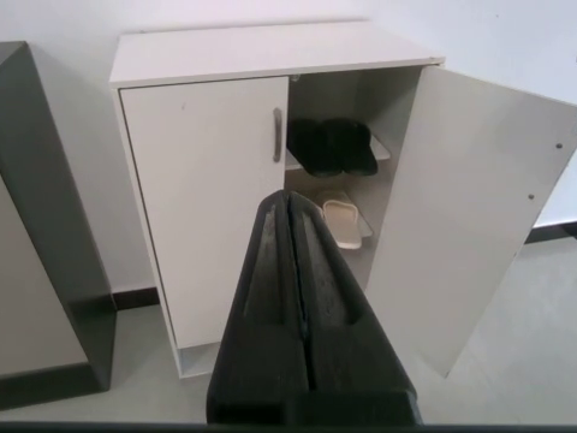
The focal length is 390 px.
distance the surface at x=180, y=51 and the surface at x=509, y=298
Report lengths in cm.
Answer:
The real-world distance between the surface at x=180, y=51 and the surface at x=509, y=298 is approximately 117.9 cm.
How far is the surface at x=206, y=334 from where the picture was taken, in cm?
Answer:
Relative to the camera, the surface at x=206, y=334 sits at a depth of 89.5 cm.
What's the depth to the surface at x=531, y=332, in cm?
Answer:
In camera coordinates, the surface at x=531, y=332 has a depth of 119.7 cm.
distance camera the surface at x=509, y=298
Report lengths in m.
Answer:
In camera coordinates, the surface at x=509, y=298 has a depth of 1.274 m.
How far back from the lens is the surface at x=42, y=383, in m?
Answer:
Along the camera's viewing axis, the surface at x=42, y=383 is 0.868 m out.
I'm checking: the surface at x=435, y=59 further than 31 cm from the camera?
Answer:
Yes
